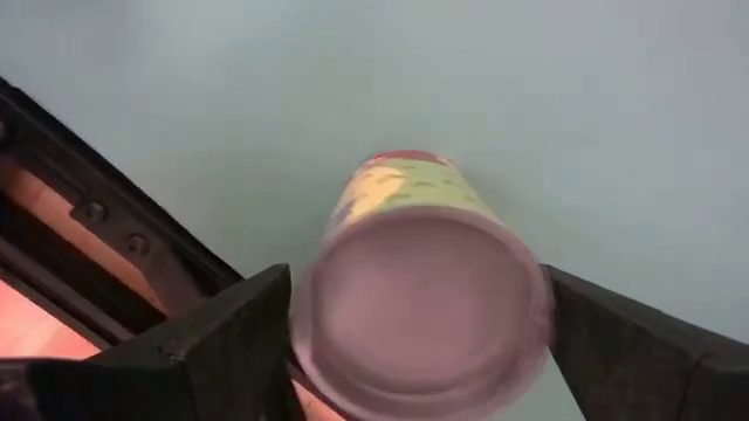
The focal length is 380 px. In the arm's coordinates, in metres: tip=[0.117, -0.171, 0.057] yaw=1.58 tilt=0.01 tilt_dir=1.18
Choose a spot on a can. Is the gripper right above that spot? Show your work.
Can: pixel (421, 291)
Where the gripper would land: (413, 280)
Gap right in the image ≈ 0.001 m
Gap up in the image ≈ 0.005 m (as if seen from straight overhead; perspective puts the point's pixel below the landing spot)
Image right, in the arm's axes = (cos(yaw), sin(yaw)) = (cos(1.58), sin(1.58)) = (-0.009, 1.000)
Image up, in the arm's axes = (-sin(yaw), cos(yaw)) = (-1.000, -0.009)
Move = gap right * image right + gap up * image up = 0.001 * (-0.009, 1.000) + 0.005 * (-1.000, -0.009) = (-0.005, 0.001) m
Goal = tip + move = (0.117, -0.171) + (-0.005, 0.001) = (0.112, -0.170) m
Distance to move = sqrt((-0.005)^2 + 0.001^2) = 0.005 m
Lined up (within 0.02 m)? 0.005 < 0.02, so yes
